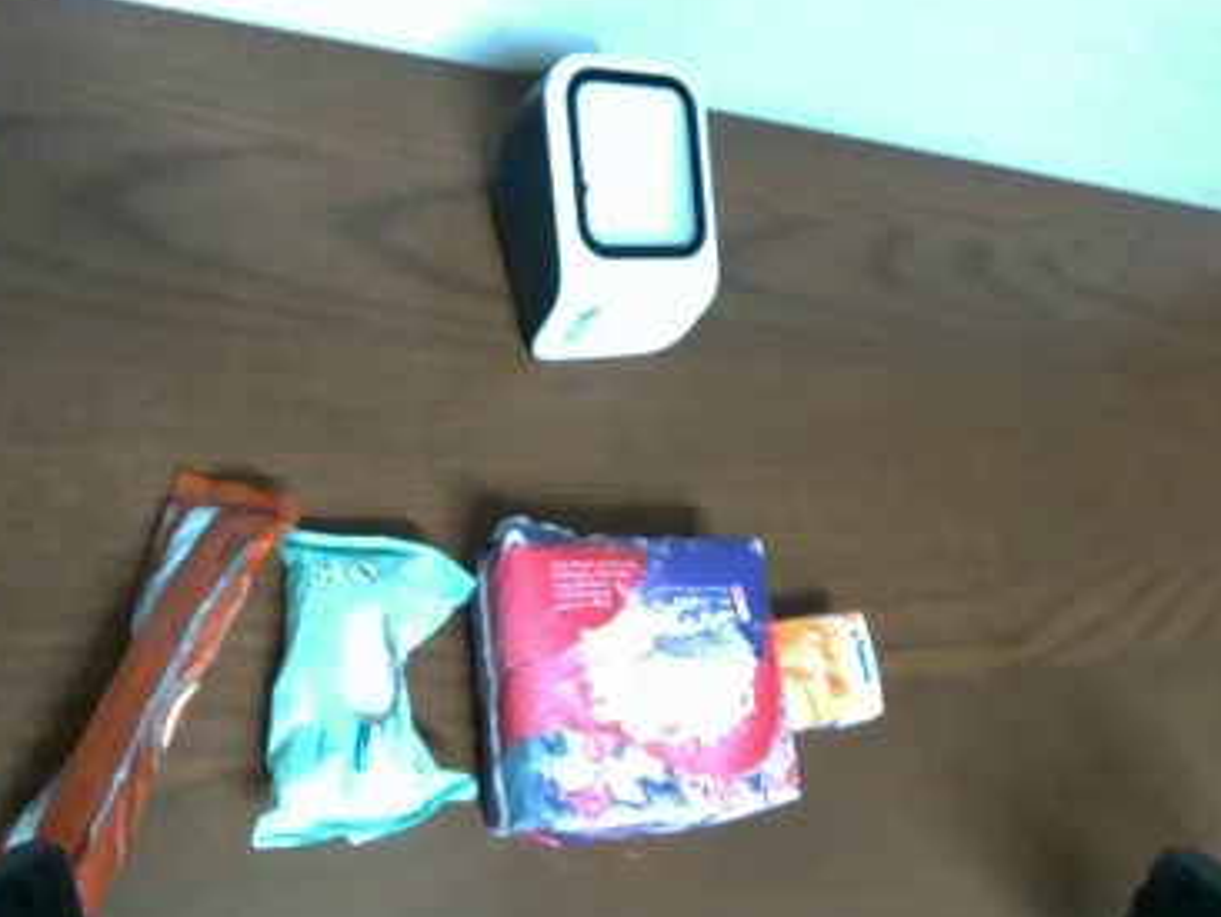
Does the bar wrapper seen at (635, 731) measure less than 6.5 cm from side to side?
No
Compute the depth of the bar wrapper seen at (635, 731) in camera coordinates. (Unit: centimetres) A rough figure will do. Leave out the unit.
43
